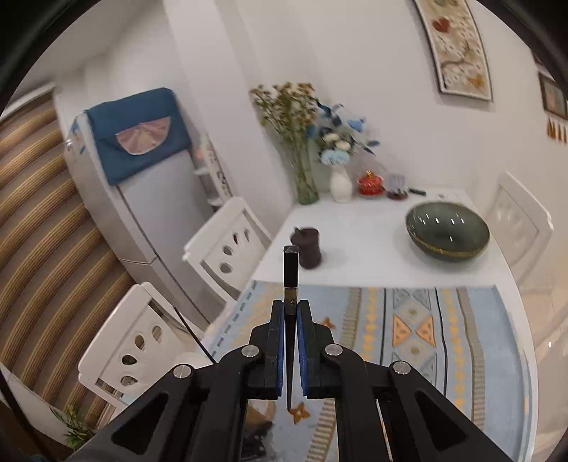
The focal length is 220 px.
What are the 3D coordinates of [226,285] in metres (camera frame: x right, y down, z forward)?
(-0.185, 0.107, 0.670)

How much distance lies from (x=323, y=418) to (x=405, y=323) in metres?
0.25

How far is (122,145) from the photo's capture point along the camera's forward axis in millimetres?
656

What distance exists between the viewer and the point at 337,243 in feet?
2.22

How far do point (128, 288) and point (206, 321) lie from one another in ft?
2.19

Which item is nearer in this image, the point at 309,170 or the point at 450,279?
the point at 450,279

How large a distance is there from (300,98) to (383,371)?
0.85 m

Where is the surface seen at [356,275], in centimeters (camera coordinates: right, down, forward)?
(18.4, 6.0, 54.6)

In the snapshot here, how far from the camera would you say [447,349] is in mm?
304

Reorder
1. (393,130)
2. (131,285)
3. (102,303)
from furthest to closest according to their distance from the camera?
(131,285) > (102,303) > (393,130)

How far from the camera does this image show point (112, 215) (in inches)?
29.97

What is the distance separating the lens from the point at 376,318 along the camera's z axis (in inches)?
16.75

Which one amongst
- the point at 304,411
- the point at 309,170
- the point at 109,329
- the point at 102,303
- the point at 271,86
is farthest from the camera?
the point at 102,303

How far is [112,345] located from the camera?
39.0 cm

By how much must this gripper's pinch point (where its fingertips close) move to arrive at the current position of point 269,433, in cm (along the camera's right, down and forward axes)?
(-2.9, 28.0, 15.7)

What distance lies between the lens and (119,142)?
25.08 inches

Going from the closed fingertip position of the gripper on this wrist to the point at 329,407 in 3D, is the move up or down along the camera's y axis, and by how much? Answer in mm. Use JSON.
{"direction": "down", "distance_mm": 231}

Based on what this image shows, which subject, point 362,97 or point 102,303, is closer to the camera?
point 362,97

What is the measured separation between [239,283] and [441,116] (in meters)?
1.00

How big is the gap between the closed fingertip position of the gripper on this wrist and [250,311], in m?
0.44

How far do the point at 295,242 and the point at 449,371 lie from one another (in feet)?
1.54

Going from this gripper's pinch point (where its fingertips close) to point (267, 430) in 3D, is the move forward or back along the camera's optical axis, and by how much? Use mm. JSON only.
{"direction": "forward", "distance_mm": 159}

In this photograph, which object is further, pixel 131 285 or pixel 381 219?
pixel 131 285

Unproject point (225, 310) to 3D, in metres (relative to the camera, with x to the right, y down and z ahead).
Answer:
(-0.163, 0.159, 0.569)

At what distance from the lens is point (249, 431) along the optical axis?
26.4 centimetres

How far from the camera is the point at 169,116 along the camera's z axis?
84.1 centimetres

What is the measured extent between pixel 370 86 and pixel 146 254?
118.5 cm
